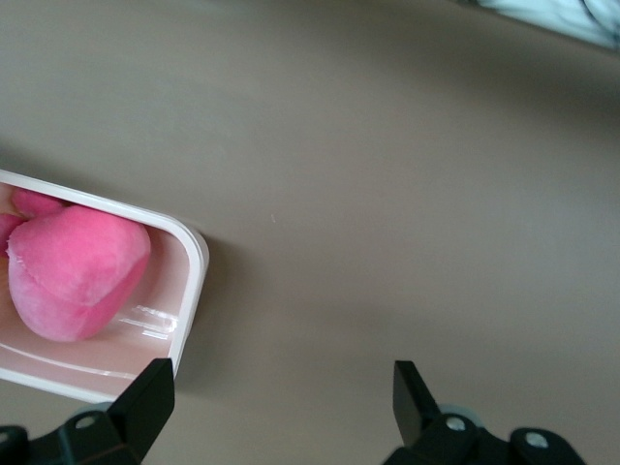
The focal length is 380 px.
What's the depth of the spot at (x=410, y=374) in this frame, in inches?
5.2 in
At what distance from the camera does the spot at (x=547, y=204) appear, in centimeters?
57.1 cm
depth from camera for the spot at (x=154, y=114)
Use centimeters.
55.5 cm
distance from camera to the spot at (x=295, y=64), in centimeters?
55.2 cm
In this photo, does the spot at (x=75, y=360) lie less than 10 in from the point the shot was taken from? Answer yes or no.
no
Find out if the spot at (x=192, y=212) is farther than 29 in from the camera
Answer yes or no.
no
